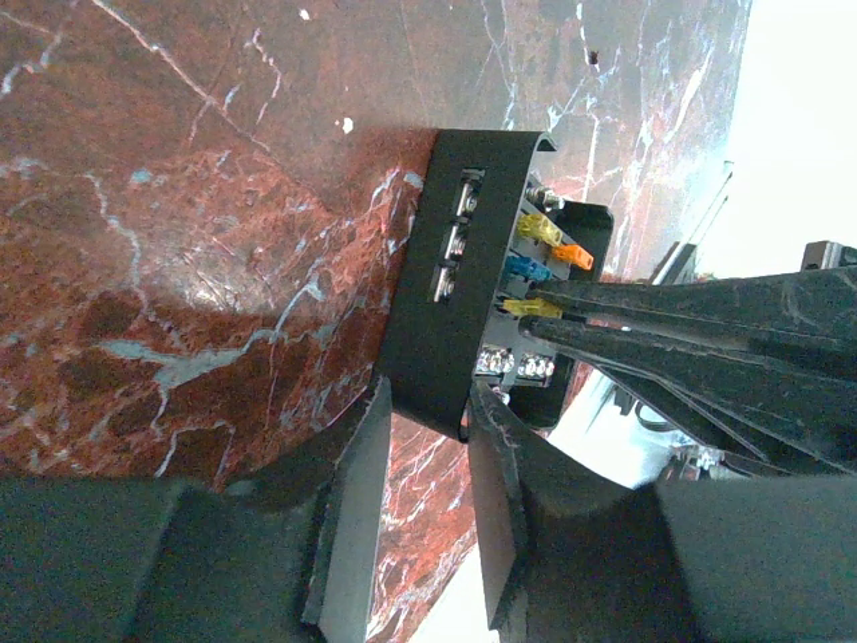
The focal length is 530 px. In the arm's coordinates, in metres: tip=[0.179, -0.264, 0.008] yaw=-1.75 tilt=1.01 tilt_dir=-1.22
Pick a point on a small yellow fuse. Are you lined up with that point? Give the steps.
Small yellow fuse: pixel (518, 307)
Where the gripper would land if it went straight down: (407, 386)
Gap right in the image ≈ 0.029 m
Gap up in the image ≈ 0.019 m
Image right, in the arm's axes = (cos(yaw), sin(yaw)) = (cos(-1.75), sin(-1.75)) = (-0.178, -0.984)
Image up, in the arm's axes = (-sin(yaw), cos(yaw)) = (0.984, -0.178)
Move = gap right × image right + gap up × image up = 0.029 × (-0.178, -0.984) + 0.019 × (0.984, -0.178) = (0.014, -0.032) m
New position = tip + move = (0.179, -0.264) + (0.014, -0.032) = (0.193, -0.296) m
Distance to move = √(0.014² + (-0.032)²) = 0.035 m
Lined up (within 0.02 m)? 0.035 ≥ 0.02, so no
